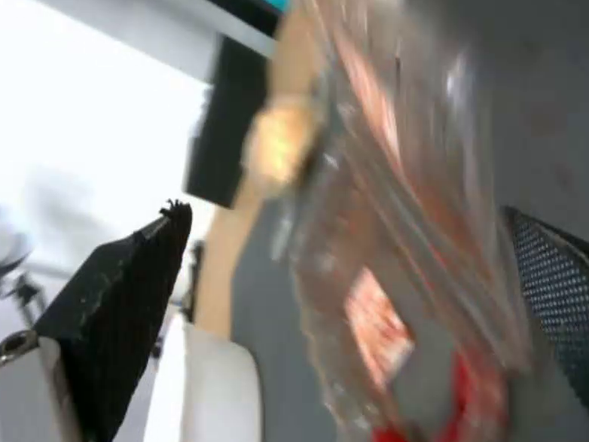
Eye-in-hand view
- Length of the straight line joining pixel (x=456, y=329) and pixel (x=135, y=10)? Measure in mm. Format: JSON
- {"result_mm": 780}
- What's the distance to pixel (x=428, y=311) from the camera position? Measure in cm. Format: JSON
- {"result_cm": 21.0}
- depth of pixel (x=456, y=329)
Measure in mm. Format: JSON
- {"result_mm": 189}
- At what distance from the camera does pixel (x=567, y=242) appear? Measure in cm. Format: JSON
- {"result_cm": 9.0}
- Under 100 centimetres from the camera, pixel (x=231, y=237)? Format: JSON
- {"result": true}
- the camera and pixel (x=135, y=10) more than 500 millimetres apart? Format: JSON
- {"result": true}
